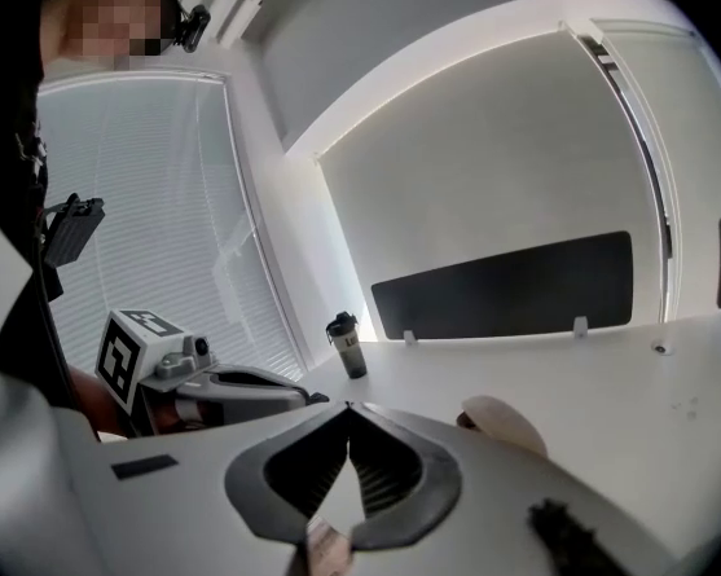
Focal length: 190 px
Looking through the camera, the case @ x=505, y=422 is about 0.211 m away.
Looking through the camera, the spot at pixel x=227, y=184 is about 0.670 m away.
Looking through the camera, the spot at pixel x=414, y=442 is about 0.059 m away.
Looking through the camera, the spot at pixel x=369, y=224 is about 0.892 m away.
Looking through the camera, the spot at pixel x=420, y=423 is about 0.074 m away.
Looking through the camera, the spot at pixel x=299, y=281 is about 0.824 m away.
